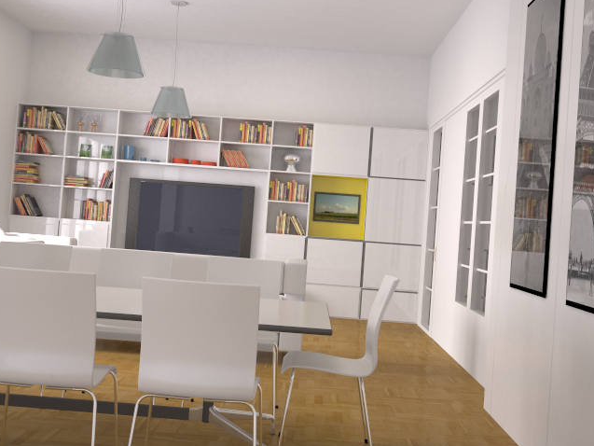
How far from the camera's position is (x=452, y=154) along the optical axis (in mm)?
8731

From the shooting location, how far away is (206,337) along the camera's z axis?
10.9 feet

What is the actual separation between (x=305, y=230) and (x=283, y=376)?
184 inches

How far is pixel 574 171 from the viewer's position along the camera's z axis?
4023mm

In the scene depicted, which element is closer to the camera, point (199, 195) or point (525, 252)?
point (525, 252)

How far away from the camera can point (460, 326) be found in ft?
25.2

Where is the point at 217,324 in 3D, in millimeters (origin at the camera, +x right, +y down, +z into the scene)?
(-317, 403, 3308)

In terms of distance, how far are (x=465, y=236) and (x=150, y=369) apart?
5.11 m

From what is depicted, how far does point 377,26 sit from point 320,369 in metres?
6.24

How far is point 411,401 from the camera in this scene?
5793mm

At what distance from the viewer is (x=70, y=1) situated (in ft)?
30.4

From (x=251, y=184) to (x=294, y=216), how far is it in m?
0.75

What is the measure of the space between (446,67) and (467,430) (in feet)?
18.1

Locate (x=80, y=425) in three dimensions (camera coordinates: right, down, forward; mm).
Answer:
(-1175, 1100, 4502)

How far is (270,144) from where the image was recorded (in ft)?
34.9

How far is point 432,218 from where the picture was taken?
33.5ft

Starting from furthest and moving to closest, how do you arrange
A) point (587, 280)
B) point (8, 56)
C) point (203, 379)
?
point (8, 56)
point (587, 280)
point (203, 379)

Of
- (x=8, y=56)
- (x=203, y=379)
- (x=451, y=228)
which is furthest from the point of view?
(x=8, y=56)

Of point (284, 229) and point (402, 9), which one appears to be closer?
point (402, 9)

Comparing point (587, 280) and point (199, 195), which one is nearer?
point (587, 280)

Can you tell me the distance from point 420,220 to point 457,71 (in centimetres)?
241

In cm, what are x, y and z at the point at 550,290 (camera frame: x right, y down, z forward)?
(133, 35, 436)

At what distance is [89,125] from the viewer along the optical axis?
10965mm
